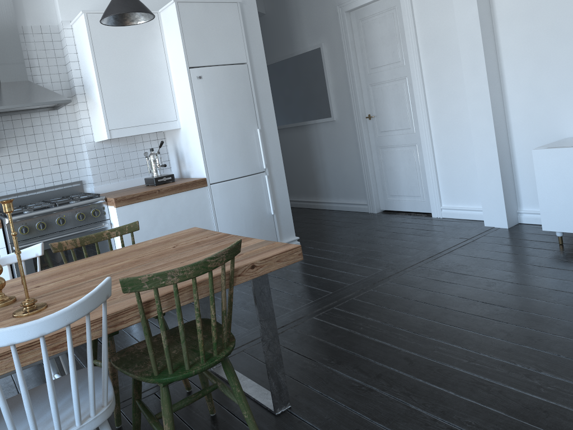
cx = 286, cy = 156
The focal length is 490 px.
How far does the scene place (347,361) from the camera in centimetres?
247

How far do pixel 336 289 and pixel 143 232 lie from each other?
1.54 m

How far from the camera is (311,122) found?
6438mm

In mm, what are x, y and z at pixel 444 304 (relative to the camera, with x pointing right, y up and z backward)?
(945, -885, -2947)

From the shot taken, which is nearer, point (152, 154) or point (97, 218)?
point (97, 218)

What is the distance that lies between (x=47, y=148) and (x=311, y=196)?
3.54 meters

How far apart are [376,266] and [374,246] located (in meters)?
0.59

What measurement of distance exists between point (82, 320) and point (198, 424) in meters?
0.91

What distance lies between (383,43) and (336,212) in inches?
84.9

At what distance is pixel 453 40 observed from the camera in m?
4.60

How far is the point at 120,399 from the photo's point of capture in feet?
8.06

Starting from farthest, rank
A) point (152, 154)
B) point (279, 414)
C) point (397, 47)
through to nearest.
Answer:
point (397, 47), point (152, 154), point (279, 414)

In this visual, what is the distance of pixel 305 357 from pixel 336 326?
38cm

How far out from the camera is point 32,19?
4197mm

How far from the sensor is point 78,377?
179cm

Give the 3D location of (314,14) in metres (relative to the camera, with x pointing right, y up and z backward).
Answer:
(0.34, 1.75, -6.07)

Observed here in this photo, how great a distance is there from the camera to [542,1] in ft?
12.8

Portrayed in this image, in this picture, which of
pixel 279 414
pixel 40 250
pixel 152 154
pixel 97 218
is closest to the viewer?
pixel 279 414

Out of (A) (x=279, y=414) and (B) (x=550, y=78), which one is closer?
(A) (x=279, y=414)

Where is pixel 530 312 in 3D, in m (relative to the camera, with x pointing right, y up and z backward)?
(1.32, -0.84, -2.66)

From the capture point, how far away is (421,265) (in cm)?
370

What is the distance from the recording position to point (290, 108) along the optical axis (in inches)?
266

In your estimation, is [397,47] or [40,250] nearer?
[40,250]
